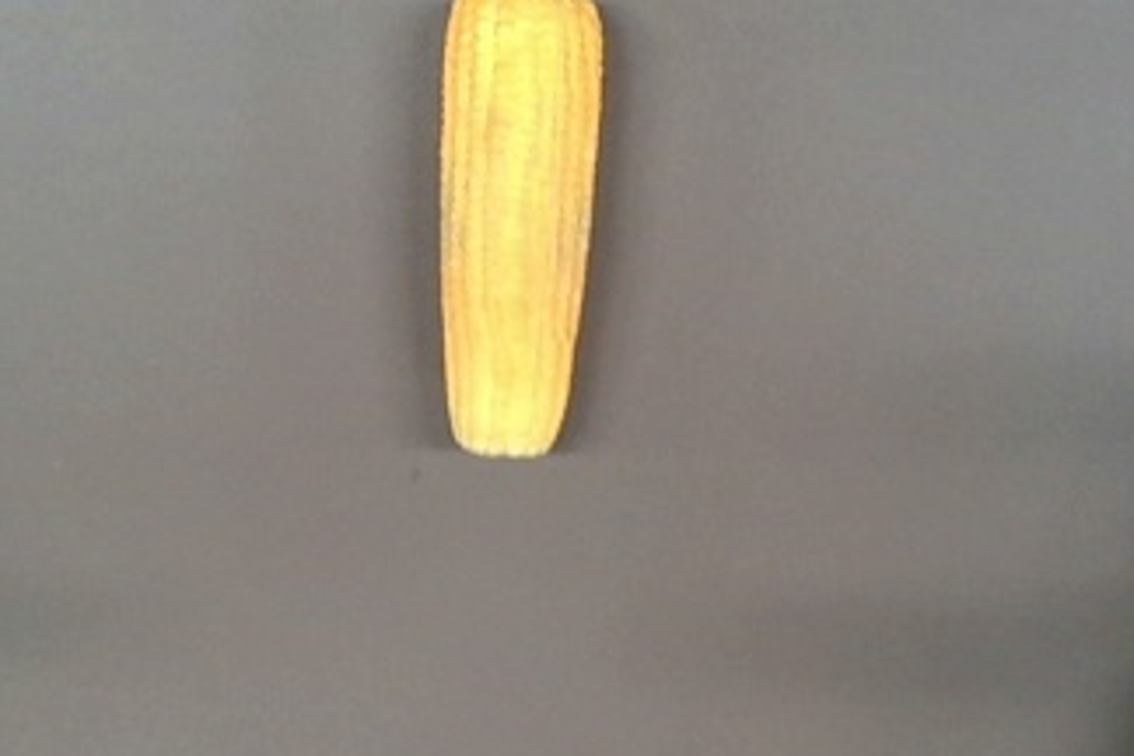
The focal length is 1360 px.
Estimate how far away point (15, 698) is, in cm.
53.7
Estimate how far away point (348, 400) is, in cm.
49.6
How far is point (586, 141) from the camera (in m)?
0.431
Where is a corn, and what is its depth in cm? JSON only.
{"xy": [519, 131], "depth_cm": 42.2}
